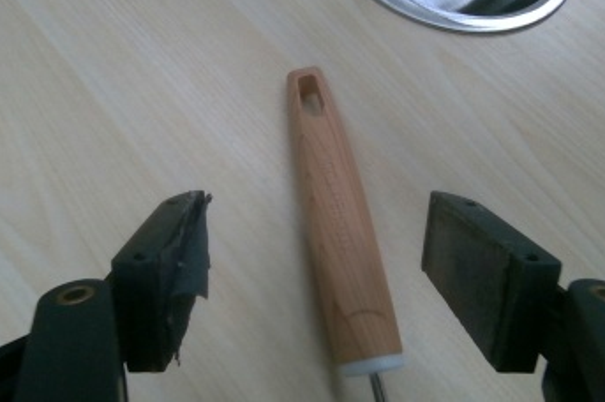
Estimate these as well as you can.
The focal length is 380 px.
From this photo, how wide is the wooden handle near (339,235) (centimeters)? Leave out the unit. 2.4
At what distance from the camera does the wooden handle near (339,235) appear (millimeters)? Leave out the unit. 135
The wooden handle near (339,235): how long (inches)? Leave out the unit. 4.7
